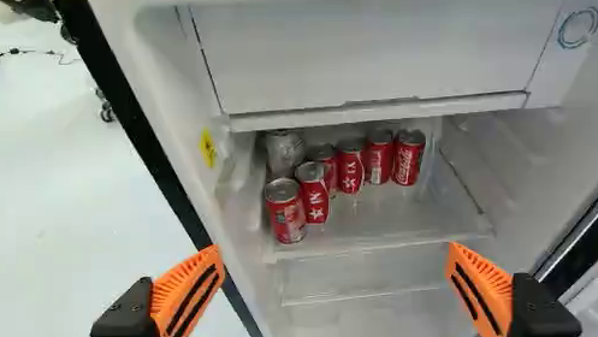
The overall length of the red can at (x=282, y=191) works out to 0.11 meters.
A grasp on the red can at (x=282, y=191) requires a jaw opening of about 0.05 meters.
